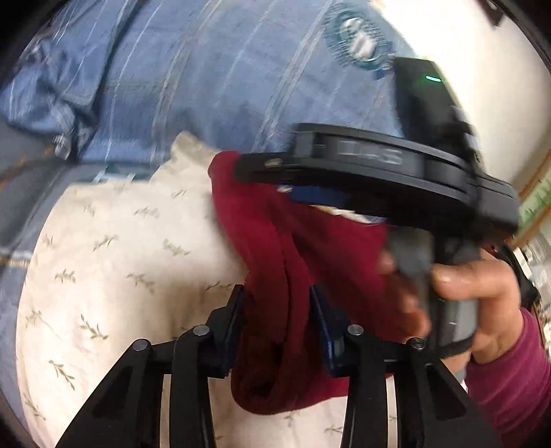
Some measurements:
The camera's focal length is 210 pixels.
Query: Is pixel (117, 286) nearer the camera than pixel (187, 123), or is it the reverse?
1) pixel (187, 123) 2) pixel (117, 286)
Result: 2
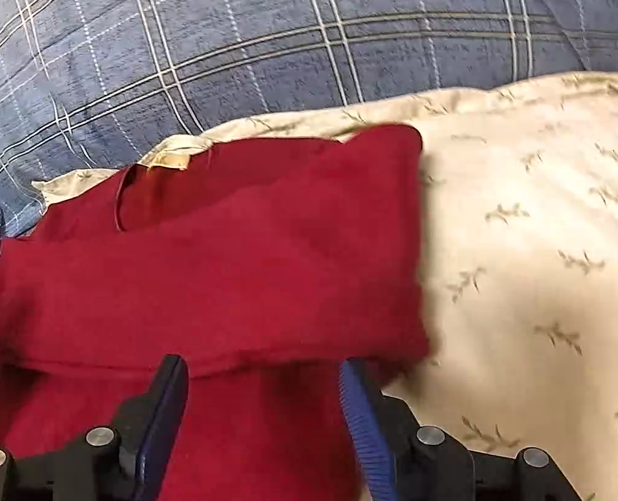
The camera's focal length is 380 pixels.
Query: Is pixel (378, 40) nearer the camera than pixel (34, 69), or is it the reverse?
1) pixel (378, 40) 2) pixel (34, 69)
Result: 1
